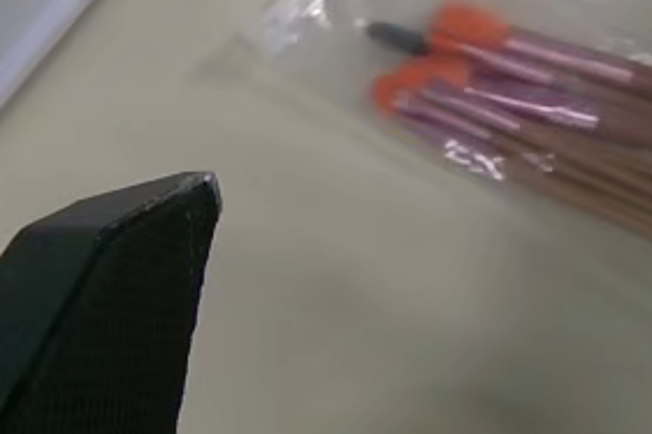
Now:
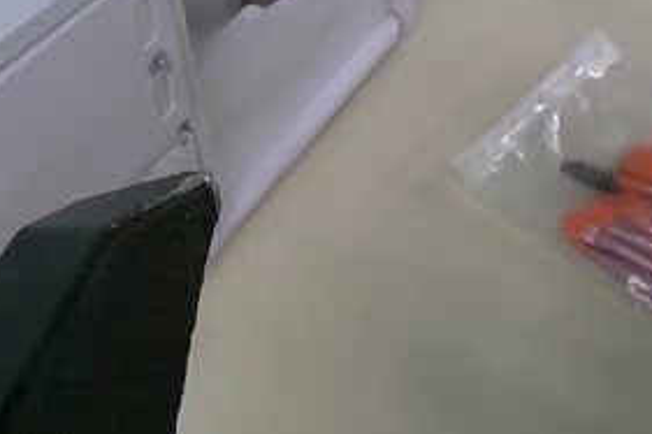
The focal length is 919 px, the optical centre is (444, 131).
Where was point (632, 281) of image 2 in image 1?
[449, 145]
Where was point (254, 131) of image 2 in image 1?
out of view
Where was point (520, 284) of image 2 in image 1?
[329, 159]
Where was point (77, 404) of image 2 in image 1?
on the gripper
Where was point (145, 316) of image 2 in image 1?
on the gripper
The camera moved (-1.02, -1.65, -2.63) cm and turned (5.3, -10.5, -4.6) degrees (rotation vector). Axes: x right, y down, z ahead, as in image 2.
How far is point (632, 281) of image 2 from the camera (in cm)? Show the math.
Same point in image 1: (449, 145)
Lens distortion: small
With the camera's turn undone = (449, 145) rotated by (-5.3, 10.5, 4.6) degrees = (615, 239)
Disparity in y = 239 - 281 = -42 px
Pixels from centre = 239 - 131 = 108 px
Depth = (focal length * move down - pixels from centre * move ahead) / disparity = (919 * (-1.65) - 108 * (-2.63)) / (-42) = (-1516.35 - (-284.04)) / (-42) = -1232.31 / (-42) = 29.3 cm
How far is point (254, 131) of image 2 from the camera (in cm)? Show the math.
Same point in image 1: out of view, so can't triangulate
Depth by eye ~ 27.2 cm
